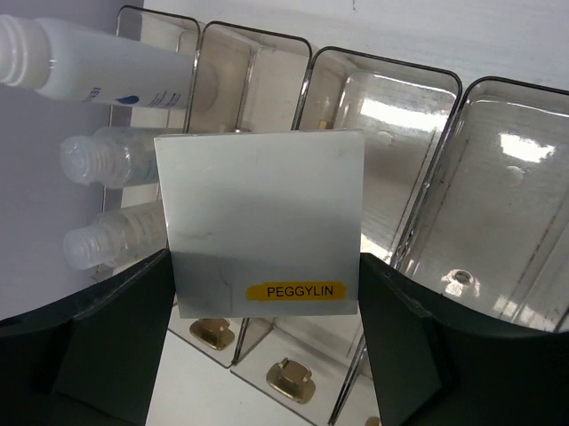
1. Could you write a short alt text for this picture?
A dark gripper holds a pale, squarish item above a row of clear containers, with bottles lying to the left.
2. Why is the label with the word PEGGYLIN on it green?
It isn't green; it's yellow-orange.
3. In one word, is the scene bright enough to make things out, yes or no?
Yes
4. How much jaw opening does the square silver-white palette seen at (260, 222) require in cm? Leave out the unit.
7.0
